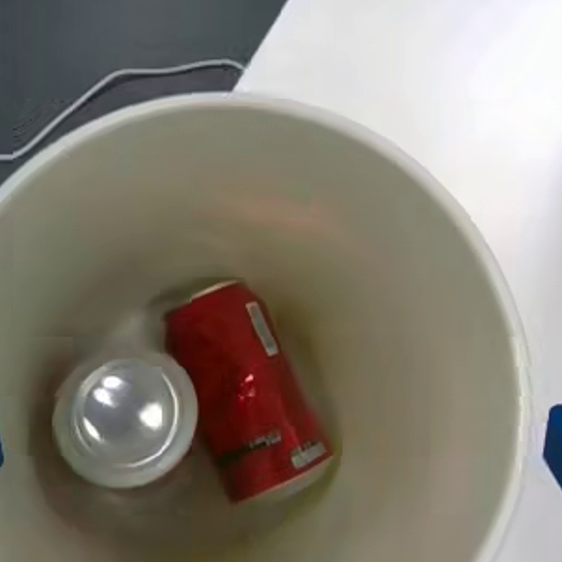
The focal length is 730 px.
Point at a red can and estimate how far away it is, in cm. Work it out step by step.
Pixel: (248, 389)
Endpoints: (198, 295), (286, 486)
Span in the image = √((286 - 198)² + (486 - 295)²) = 210 px
Real span ≈ 10.7 cm
Distance from the camera = focal length × real span / span in the image = 730 × 10.7 / 210 = 37.2 cm
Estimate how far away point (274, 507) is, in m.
0.381
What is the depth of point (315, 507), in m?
0.363
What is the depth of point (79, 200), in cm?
29.3
